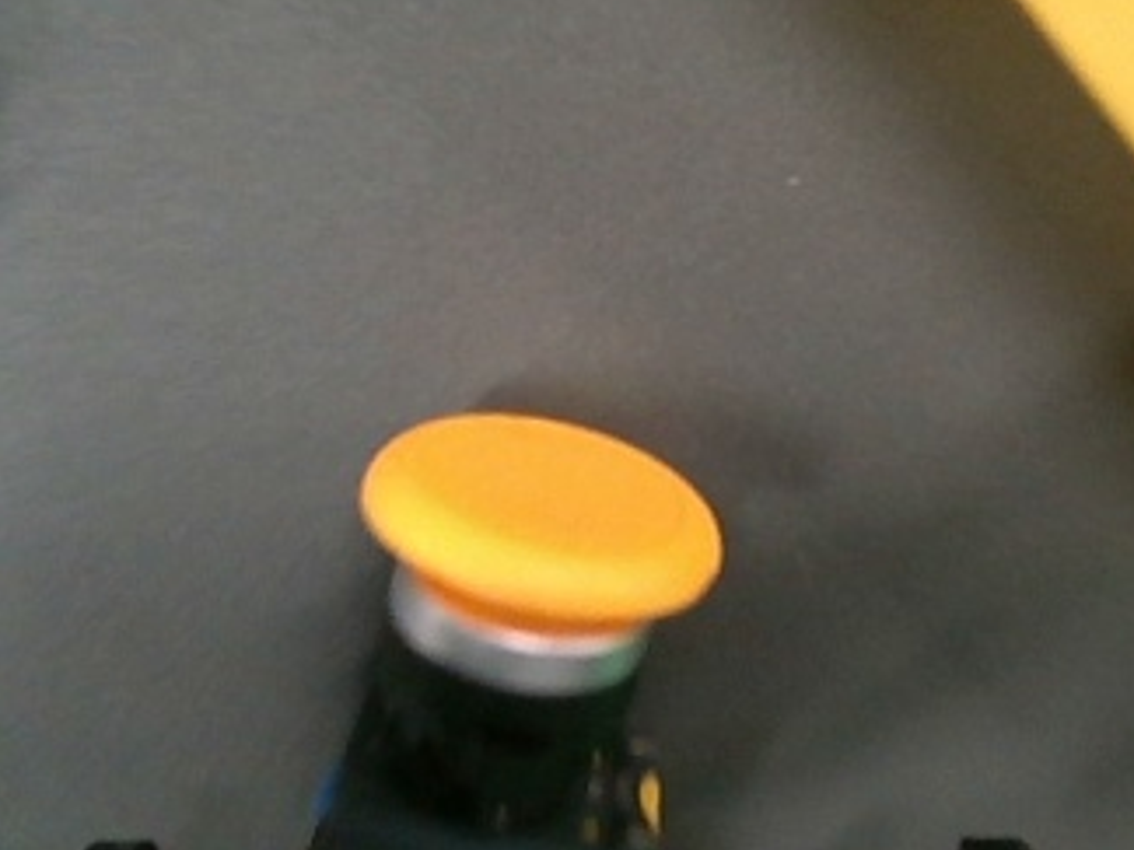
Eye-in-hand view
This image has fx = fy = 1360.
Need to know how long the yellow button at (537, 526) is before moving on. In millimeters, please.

40 mm

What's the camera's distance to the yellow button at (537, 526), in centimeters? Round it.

14 cm

